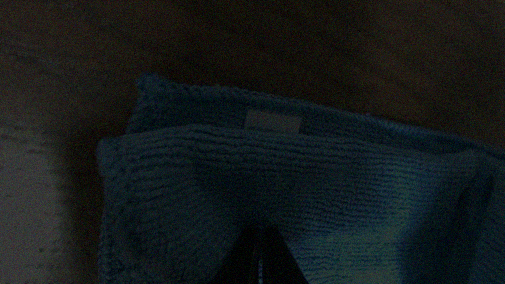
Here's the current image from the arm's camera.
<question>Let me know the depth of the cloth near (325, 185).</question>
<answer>0.092 m.</answer>
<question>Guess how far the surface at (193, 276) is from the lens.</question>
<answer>Estimated at 0.079 m.</answer>
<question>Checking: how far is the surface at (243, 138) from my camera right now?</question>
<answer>0.080 m, roughly.</answer>
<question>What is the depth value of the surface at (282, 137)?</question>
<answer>Looks like 0.085 m.</answer>
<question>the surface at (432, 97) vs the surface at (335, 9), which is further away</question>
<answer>The more distant is the surface at (432, 97).</answer>
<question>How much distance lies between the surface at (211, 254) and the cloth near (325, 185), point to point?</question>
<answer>Around 0.042 m, point to point.</answer>
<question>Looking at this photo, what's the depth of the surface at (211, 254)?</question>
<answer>Estimated at 0.081 m.</answer>
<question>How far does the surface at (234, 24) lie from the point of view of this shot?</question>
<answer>Roughly 0.083 m.</answer>
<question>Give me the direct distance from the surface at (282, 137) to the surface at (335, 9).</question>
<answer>Looks like 0.049 m.</answer>
